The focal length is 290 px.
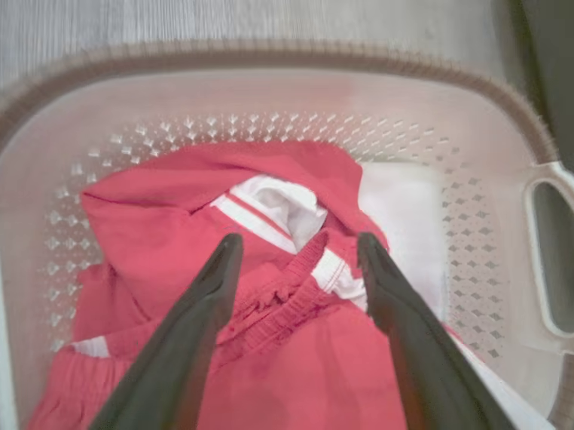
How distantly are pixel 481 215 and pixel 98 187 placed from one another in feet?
0.82

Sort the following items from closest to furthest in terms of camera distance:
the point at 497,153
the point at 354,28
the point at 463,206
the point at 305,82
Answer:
the point at 305,82 → the point at 497,153 → the point at 463,206 → the point at 354,28

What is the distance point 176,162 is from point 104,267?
0.08 metres

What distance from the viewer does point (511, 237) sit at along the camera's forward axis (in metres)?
0.19

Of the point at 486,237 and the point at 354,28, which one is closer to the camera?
the point at 486,237

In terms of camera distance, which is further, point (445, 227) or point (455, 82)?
point (445, 227)

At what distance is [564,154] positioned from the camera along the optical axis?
28.3 centimetres

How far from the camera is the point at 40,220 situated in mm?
144

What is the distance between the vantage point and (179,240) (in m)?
0.18

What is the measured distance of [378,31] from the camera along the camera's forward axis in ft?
1.10

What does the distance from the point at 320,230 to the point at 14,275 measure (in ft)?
0.51

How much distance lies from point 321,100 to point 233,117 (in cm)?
5.3

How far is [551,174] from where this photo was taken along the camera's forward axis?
0.16 metres

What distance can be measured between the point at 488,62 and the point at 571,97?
0.13 metres

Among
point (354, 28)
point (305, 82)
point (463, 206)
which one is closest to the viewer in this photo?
point (305, 82)

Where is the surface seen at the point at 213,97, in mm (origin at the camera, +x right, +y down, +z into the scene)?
(-38, -61, 151)

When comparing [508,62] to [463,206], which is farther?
[508,62]

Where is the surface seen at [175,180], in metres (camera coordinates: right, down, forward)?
(-0.066, -0.021, 0.178)

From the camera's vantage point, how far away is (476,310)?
0.21 m

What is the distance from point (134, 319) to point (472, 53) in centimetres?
47.3

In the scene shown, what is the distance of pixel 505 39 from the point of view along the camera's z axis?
348mm

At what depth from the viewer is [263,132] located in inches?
7.40

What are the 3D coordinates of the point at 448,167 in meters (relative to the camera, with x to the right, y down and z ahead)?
(0.122, -0.036, 0.212)
